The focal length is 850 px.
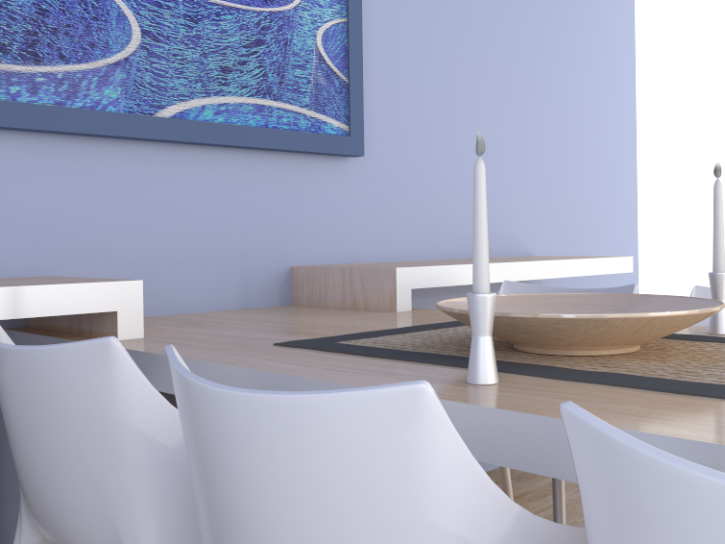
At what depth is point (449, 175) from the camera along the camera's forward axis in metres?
3.19

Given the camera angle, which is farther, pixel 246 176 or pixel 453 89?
pixel 453 89

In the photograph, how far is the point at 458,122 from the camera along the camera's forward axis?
3221 mm

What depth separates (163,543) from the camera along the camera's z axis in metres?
1.22

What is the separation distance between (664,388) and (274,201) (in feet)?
5.66

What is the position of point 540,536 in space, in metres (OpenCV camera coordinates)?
(0.18, 0.27, 0.86)

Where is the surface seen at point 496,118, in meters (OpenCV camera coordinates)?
(0.54, -0.61, 3.38)

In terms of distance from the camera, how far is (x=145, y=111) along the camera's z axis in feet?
7.38

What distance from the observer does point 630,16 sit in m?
4.10

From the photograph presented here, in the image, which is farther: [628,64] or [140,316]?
[628,64]

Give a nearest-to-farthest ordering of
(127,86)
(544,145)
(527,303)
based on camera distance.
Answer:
1. (527,303)
2. (127,86)
3. (544,145)

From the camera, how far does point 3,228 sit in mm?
2076

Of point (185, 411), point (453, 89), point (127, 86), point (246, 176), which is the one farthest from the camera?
point (453, 89)

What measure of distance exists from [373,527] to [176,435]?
0.51m

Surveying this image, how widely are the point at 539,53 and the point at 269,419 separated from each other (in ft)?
10.1

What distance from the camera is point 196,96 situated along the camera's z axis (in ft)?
7.72

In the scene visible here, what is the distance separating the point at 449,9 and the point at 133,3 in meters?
1.36

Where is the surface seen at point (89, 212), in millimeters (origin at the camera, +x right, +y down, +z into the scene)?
(-704, -153, 2224)

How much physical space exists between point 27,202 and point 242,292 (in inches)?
26.8

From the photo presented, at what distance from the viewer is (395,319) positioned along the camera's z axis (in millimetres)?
2130

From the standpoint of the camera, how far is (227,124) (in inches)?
95.3

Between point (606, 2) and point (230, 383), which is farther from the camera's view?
point (606, 2)

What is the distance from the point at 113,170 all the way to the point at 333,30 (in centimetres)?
87
